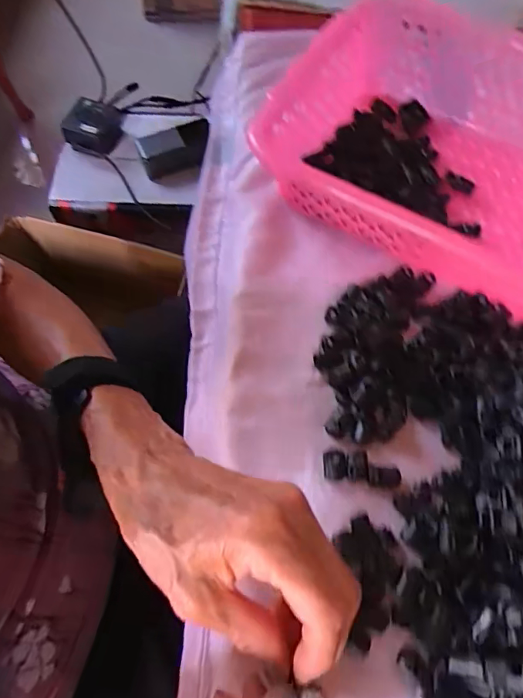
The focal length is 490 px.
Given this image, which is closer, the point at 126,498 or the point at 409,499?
the point at 126,498

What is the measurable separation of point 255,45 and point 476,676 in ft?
1.742

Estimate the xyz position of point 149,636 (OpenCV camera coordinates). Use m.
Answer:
(-0.094, 0.242, 0.410)

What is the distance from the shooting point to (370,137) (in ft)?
1.399

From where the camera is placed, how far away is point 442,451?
31.8cm

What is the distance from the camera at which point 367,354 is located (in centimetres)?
34.0

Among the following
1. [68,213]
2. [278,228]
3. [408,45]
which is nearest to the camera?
[278,228]

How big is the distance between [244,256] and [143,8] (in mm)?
1214

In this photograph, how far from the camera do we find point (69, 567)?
0.366 m

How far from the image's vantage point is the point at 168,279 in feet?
2.539

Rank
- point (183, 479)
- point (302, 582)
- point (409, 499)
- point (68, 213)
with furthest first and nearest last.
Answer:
point (68, 213)
point (409, 499)
point (183, 479)
point (302, 582)

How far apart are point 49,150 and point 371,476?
1175mm

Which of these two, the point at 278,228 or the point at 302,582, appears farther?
the point at 278,228

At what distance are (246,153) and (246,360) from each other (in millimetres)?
192

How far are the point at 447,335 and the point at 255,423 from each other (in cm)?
14.7

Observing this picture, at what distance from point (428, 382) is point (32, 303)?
0.288 m

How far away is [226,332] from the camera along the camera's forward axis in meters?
0.353

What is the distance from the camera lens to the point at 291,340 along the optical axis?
0.348m

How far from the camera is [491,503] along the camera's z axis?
288 millimetres

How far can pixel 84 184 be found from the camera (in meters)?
0.859

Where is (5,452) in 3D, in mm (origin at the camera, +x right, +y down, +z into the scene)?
(-182, 73, 347)

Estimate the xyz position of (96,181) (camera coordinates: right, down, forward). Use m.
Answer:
(-0.289, -0.293, 0.853)
